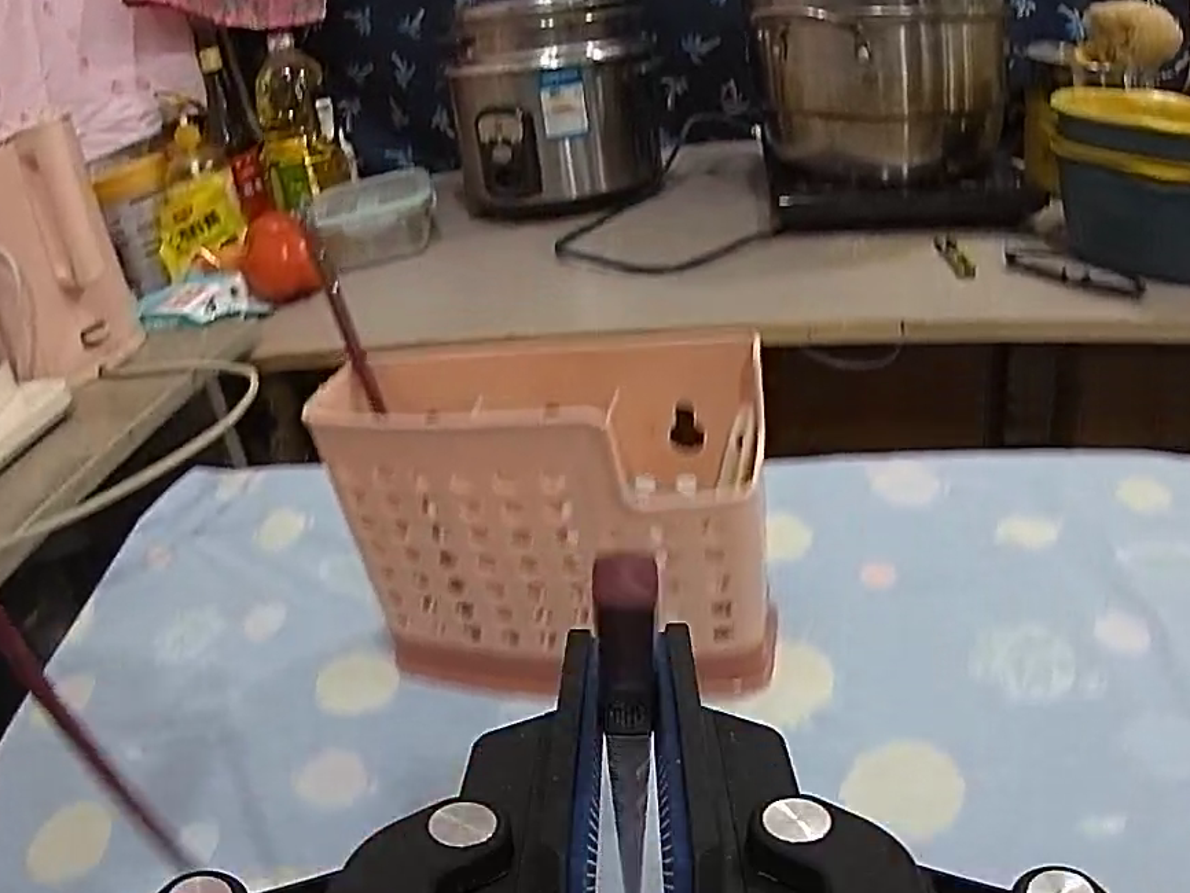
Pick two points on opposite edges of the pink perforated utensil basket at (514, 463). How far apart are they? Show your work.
True size: about 15.6 cm
Opposite edges: (529, 343), (549, 690)
Size in pixels = sqrt((549 - 529)^2 + (690 - 343)^2) = 348 px
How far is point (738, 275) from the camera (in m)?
0.723
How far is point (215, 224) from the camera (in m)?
0.877
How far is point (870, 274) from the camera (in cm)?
70.0
